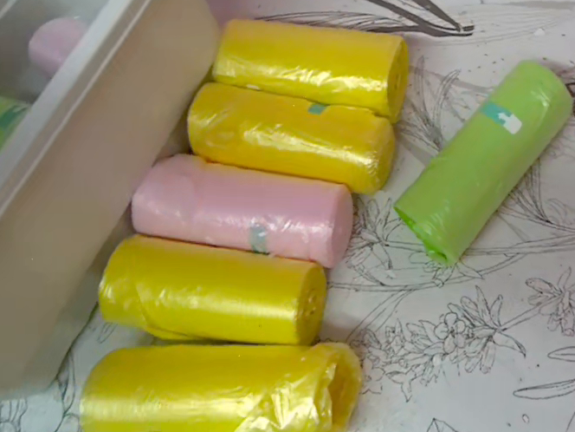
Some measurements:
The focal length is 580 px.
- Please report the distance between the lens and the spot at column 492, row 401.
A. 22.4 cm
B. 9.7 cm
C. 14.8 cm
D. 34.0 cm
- D.
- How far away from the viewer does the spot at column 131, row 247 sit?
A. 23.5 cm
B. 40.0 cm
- B.
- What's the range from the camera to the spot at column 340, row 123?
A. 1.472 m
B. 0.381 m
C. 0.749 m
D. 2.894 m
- B.
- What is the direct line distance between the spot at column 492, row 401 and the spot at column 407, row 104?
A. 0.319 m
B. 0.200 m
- B.
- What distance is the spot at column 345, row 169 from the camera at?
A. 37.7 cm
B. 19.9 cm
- A.
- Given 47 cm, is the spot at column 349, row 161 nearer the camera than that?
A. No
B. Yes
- B.
